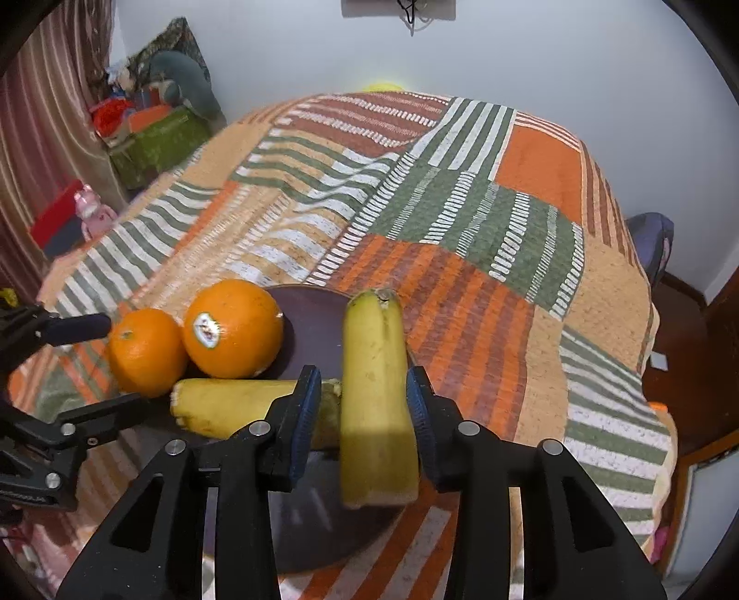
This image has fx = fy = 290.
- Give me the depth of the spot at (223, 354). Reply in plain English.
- Somewhere near 14.6 cm.
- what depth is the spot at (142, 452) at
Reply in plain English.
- That's 14.2 cm.
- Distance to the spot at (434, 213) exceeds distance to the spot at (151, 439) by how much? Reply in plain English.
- That's about 10.7 cm.
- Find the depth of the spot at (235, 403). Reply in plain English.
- The camera is 13.7 cm from the spot at (235, 403).
